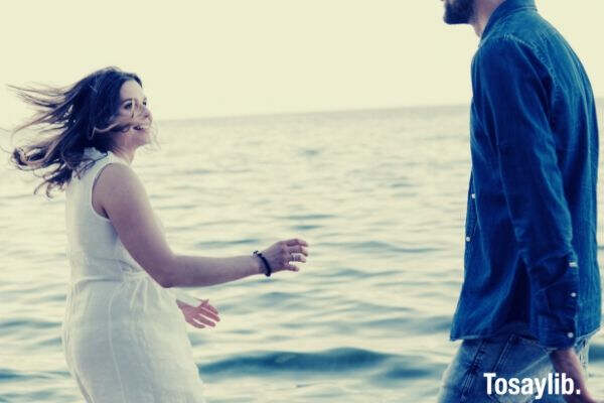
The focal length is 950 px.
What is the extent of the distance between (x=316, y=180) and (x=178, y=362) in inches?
728

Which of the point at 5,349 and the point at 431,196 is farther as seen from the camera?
the point at 431,196

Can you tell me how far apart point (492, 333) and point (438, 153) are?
1062 inches

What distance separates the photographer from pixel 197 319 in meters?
3.44

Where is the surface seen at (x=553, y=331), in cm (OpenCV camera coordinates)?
(63, 33, 238)

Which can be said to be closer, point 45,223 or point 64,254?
point 64,254

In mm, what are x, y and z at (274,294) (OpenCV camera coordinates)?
(-255, 856, 8727)

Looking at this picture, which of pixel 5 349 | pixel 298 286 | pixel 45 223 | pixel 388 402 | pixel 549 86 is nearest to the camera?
pixel 549 86

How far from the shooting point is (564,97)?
8.13 ft

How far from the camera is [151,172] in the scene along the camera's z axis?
2697 cm

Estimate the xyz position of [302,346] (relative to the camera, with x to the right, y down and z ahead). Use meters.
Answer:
(0.00, 1.06, 6.98)

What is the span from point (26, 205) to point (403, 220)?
8.52 meters

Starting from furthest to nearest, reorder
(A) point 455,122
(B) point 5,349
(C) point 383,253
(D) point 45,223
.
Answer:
(A) point 455,122, (D) point 45,223, (C) point 383,253, (B) point 5,349

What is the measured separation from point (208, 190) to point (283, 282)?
10811mm

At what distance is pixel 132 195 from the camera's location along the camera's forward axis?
283 cm

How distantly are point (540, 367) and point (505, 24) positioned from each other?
93 cm

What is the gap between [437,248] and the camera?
10.8 metres

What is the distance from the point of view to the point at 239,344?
716cm

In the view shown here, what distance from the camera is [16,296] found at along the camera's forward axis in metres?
9.12

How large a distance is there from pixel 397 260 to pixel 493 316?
7.66m

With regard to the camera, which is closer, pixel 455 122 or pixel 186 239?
pixel 186 239

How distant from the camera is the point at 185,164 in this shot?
30203 millimetres

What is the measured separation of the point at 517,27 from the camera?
253 centimetres
